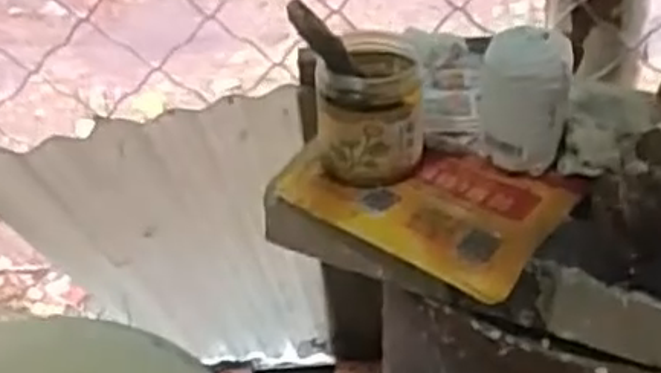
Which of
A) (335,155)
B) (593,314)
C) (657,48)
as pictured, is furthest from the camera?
(657,48)

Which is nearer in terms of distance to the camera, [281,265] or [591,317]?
[591,317]

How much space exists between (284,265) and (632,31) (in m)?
0.67

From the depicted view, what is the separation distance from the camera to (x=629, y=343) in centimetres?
63.6

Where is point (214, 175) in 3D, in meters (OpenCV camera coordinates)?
(-0.133, -0.013, 1.064)

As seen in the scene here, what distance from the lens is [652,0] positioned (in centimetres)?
139.2

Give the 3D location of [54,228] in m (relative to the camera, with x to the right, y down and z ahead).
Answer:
(-0.339, 0.052, 1.147)

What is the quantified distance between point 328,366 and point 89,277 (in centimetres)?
57.7

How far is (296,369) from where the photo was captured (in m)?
1.73

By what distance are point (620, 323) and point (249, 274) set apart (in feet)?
2.71

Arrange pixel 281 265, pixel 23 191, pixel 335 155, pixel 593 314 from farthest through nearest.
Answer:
pixel 281 265, pixel 23 191, pixel 335 155, pixel 593 314

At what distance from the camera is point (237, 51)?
2.94 meters

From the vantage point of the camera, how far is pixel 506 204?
708 mm

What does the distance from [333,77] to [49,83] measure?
2134mm

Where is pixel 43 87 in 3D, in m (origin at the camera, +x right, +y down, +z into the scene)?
(-0.807, -0.277, 2.642)

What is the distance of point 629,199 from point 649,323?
0.308 ft

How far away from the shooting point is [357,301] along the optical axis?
1.62m

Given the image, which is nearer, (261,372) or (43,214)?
(43,214)

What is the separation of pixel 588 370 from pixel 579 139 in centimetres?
18.7

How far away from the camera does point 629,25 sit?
4.663 feet

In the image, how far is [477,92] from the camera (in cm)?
79.9

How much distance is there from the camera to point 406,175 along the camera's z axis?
73.1 centimetres

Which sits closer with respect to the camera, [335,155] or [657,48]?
[335,155]
